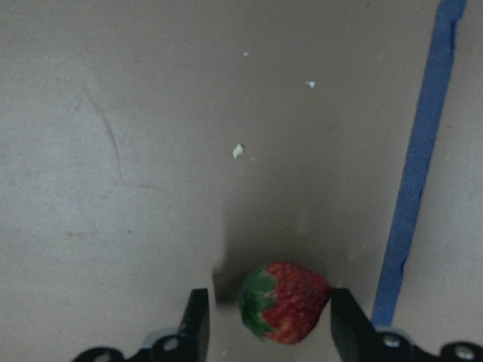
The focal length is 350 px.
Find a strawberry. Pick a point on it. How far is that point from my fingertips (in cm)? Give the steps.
Where the fingertips would meet: pixel (269, 308), depth ≈ 16.0 cm
Strawberry: pixel (284, 299), depth ≈ 12.9 cm
Ahead = object depth − fingertip depth = 12.9 − 16.0 = -3.1 cm
Right of the fingertips ≈ 0.3 cm
Down from the fingertips ≈ -1.4 cm
Straight-line distance = √(ahead² + right² + down²) = √((-3.1)² + 0.3² + (-1.4)²) = 3.4 cm
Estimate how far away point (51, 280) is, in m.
0.16
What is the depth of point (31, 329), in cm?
17.1
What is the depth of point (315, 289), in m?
0.13
